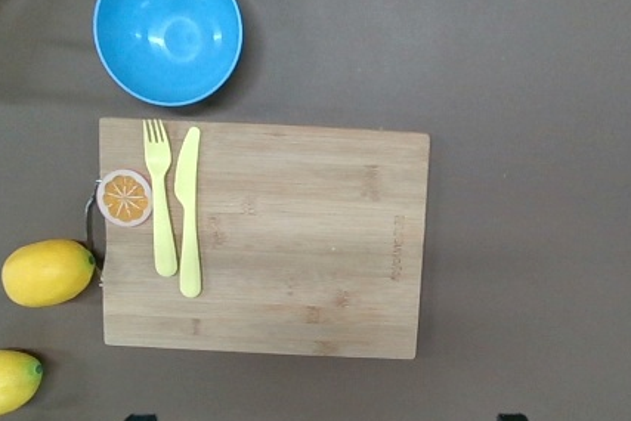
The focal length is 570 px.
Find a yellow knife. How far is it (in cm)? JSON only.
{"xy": [185, 185], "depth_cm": 57.2}
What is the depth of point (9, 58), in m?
0.570
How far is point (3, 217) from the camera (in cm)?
59.3
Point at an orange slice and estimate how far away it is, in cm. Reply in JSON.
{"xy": [121, 197], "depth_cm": 57.3}
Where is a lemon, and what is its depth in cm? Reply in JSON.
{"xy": [0, 380], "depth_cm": 56.8}
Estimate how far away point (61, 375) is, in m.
0.619
